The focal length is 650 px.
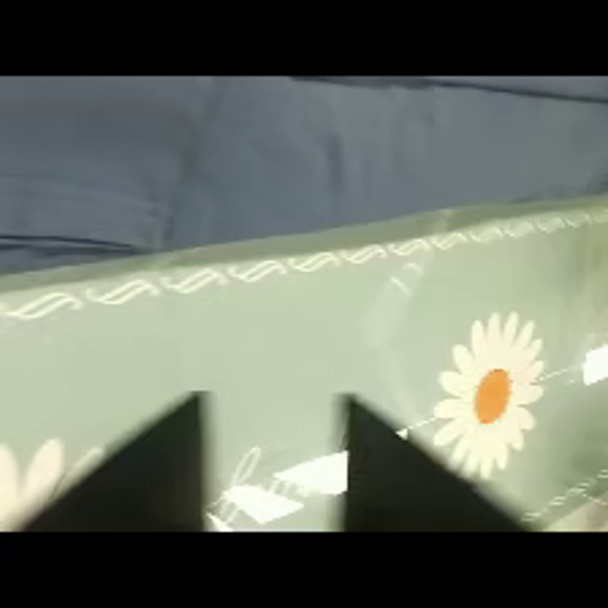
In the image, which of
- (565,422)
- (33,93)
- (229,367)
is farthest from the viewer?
(565,422)

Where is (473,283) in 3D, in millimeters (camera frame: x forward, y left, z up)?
(420, -122, 20)

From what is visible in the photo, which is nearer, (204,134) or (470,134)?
(204,134)

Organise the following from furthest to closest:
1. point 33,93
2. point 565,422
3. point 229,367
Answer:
1. point 565,422
2. point 229,367
3. point 33,93

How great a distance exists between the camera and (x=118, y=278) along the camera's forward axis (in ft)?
0.92

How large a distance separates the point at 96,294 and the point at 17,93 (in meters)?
0.08

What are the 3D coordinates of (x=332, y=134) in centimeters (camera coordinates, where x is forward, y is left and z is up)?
(33.4, -2.5, 9.3)

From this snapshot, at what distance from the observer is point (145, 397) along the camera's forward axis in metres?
0.30

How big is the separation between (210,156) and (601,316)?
0.37m

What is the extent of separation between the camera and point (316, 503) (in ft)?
1.22

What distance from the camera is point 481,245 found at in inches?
16.45

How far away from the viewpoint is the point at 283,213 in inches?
12.78

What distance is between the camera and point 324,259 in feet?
1.13

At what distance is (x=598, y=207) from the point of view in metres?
0.49

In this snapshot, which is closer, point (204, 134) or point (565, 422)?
point (204, 134)

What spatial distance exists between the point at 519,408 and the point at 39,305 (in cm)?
35.1

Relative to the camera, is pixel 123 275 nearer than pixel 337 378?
Yes

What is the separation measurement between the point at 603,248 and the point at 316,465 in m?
0.30

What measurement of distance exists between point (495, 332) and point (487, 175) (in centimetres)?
10.6

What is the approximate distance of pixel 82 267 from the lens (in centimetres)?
27.1

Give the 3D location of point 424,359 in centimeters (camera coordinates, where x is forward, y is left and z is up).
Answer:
(40.5, -8.8, -2.8)

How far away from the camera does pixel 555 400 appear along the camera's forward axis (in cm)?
50.1

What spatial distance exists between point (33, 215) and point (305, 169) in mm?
135
